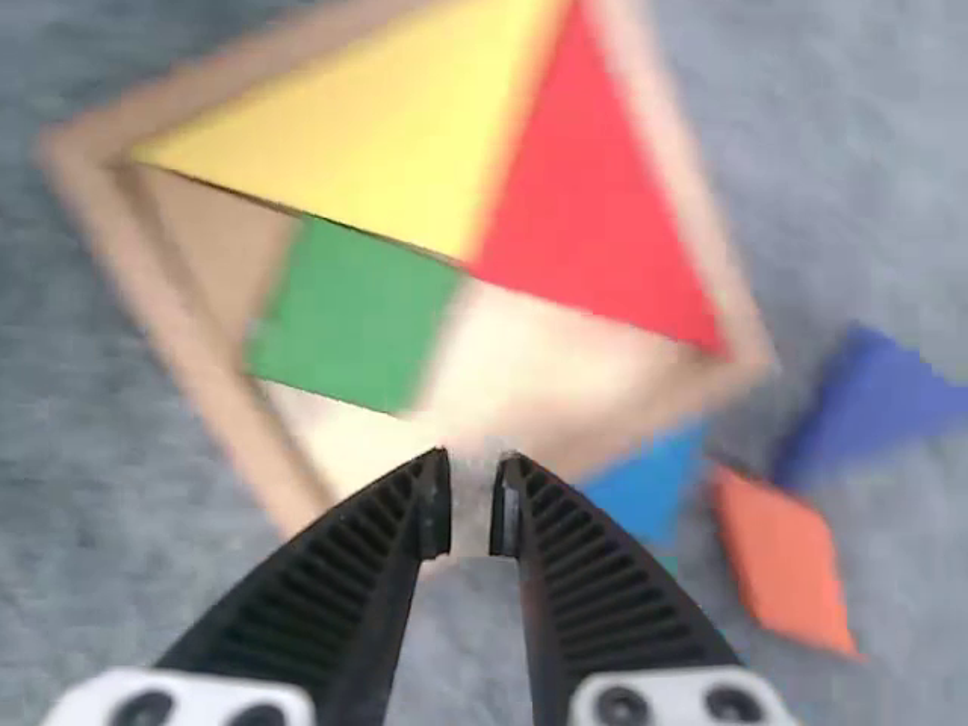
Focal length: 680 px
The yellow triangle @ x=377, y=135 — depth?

142 millimeters

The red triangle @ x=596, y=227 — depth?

155 millimeters

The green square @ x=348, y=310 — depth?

147 millimeters

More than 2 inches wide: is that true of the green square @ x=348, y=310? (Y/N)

N

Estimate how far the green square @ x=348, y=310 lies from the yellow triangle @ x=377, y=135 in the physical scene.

37 millimeters

